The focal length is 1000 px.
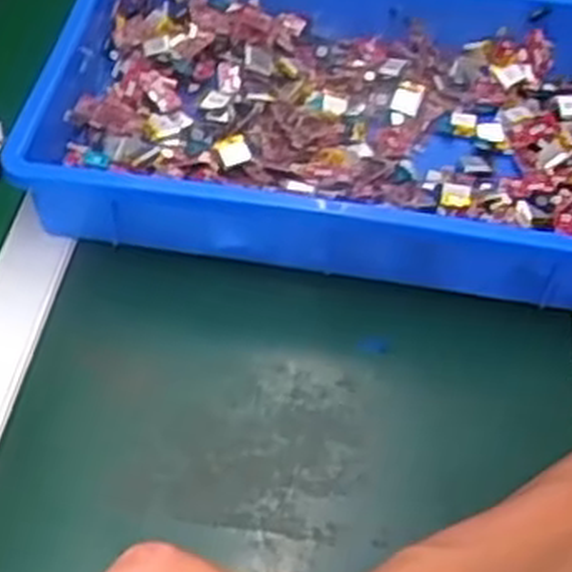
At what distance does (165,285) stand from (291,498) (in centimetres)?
15.6

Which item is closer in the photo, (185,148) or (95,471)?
(95,471)

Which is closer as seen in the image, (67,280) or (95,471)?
(95,471)

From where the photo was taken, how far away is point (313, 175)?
2.007 feet

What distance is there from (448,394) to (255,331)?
112 millimetres

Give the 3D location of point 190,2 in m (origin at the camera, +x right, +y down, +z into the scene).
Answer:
(-0.065, -0.193, 0.690)

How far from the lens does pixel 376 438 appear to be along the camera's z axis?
52.2cm

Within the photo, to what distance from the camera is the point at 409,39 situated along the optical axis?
69.8 centimetres

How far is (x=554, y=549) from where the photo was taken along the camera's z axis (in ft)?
1.375

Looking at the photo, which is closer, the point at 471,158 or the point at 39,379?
the point at 39,379

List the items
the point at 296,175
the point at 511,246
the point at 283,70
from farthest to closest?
the point at 283,70 > the point at 296,175 > the point at 511,246

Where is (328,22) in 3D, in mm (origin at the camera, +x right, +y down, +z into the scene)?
(29, -184, 711)

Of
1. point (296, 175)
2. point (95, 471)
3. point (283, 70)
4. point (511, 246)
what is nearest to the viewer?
point (95, 471)

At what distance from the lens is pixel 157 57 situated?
66.9cm

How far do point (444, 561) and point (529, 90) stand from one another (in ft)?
1.324

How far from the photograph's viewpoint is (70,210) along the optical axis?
0.567 meters

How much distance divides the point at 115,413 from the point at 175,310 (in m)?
0.081

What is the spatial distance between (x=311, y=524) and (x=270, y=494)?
1.00 inches

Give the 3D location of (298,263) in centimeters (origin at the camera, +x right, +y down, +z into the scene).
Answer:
(0.7, -1.3, 58.3)

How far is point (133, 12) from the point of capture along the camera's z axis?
0.717m

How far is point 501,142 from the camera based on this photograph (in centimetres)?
66.4

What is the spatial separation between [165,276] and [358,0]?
252 millimetres

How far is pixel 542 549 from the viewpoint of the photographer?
0.417m
